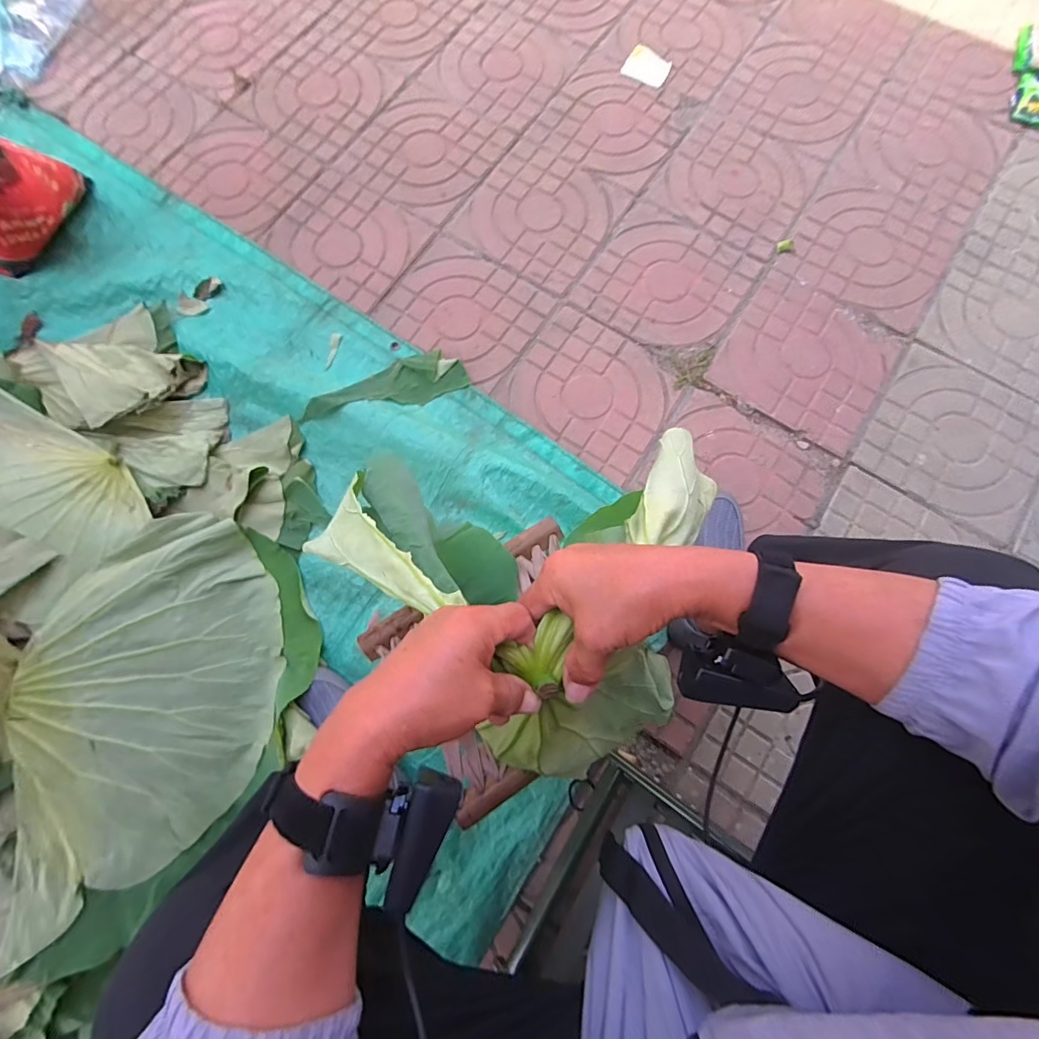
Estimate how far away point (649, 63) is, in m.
1.084
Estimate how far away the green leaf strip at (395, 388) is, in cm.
89.3
